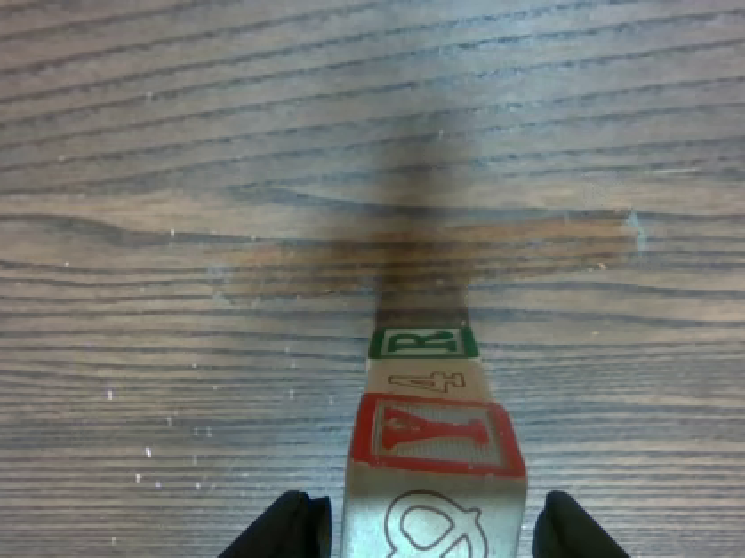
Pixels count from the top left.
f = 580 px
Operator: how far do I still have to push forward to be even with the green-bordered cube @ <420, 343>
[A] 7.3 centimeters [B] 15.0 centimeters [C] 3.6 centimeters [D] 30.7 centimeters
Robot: [A]
